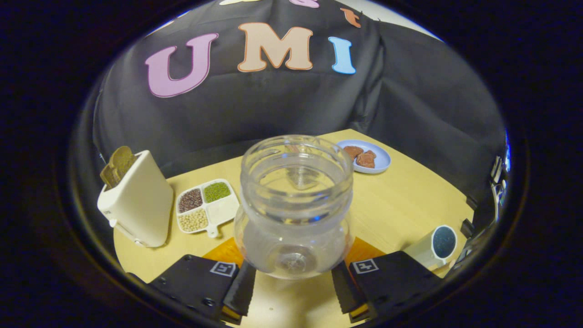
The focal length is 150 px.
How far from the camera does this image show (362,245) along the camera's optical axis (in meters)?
0.096

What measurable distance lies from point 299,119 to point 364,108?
1.603 ft

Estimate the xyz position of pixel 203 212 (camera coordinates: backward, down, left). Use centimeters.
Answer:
(-25.4, 10.2, 19.0)

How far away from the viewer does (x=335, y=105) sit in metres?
0.704

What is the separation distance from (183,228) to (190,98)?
0.476 meters

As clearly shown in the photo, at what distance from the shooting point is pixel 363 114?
83.6cm

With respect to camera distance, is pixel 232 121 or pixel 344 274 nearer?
pixel 344 274

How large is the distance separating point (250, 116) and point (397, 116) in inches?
38.54

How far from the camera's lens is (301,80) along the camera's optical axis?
0.547m

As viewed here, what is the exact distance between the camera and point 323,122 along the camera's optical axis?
2.403 ft

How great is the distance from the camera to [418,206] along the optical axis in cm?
28.9

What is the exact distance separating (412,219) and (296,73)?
0.719 metres

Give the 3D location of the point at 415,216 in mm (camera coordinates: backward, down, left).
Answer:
(-263, 132, -299)

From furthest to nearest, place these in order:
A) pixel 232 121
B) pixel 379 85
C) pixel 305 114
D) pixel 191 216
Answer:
pixel 379 85 > pixel 305 114 > pixel 232 121 > pixel 191 216

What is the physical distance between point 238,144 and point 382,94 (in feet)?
3.465

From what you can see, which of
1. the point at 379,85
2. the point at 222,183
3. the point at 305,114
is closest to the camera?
the point at 222,183

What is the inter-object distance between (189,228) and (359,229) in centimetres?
33.4

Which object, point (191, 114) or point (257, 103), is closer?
point (191, 114)

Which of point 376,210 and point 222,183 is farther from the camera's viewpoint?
point 222,183

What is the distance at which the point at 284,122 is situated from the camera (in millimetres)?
634

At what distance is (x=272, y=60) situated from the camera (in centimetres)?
42.5

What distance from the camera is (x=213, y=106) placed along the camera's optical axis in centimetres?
44.0

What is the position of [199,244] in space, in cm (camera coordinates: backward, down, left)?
(-20.3, 16.1, 18.1)
